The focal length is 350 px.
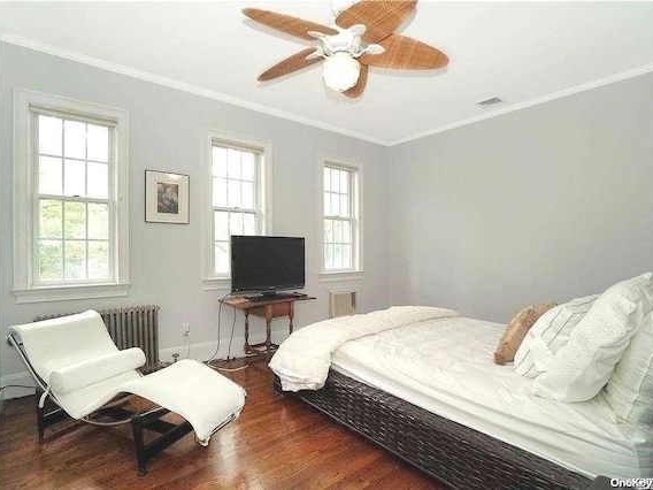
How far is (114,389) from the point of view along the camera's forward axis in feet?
6.63

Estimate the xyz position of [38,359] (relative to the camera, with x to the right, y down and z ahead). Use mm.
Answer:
(-1839, 730, 2183)

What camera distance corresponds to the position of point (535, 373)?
1.82 m

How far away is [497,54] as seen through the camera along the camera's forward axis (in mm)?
3016

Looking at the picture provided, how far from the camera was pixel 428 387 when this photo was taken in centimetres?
193

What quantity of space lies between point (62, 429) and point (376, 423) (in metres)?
2.08

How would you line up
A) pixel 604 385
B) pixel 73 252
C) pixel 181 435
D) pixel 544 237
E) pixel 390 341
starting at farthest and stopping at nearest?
1. pixel 544 237
2. pixel 73 252
3. pixel 390 341
4. pixel 181 435
5. pixel 604 385

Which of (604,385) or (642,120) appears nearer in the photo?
(604,385)

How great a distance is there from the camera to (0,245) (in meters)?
2.67

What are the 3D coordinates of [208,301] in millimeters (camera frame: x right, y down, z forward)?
(-1271, 613, 3726)

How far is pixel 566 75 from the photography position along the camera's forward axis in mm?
3384

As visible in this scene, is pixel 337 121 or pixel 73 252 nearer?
pixel 73 252

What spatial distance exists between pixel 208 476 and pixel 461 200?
408 cm

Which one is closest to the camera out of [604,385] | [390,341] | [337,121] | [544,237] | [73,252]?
[604,385]

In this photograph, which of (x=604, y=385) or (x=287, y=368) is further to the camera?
(x=287, y=368)

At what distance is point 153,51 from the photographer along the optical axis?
2936mm

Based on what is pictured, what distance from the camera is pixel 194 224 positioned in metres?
3.64

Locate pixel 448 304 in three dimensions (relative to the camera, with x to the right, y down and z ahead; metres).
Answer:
(1.63, 0.79, 4.71)

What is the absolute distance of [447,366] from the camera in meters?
2.03

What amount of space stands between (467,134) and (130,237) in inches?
162

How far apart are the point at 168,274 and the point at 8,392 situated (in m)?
1.49

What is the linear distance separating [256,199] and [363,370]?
2.57 metres

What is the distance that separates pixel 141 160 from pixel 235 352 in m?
2.23
